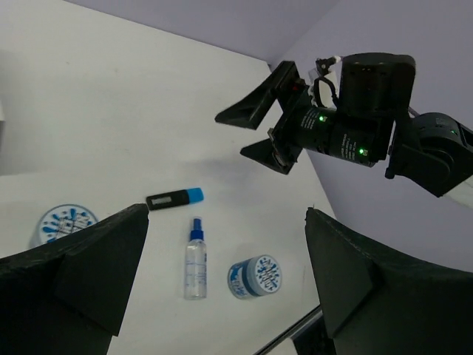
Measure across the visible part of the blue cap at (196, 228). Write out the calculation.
Actual span ≈ 3.7 cm
Edges: (196, 217), (196, 239)
Apparent span = 239 - 217 = 22 px
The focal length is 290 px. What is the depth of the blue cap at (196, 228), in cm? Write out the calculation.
Depth = focal length * actual span / apparent span = 290 * 3.7 / 22 = 48.8 cm
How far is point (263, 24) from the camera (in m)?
0.776
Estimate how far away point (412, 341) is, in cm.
6.2
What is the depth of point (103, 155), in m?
0.451
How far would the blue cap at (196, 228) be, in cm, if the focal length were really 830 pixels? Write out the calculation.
Depth = focal length * actual span / apparent span = 830 * 3.7 / 22 = 139.6 cm
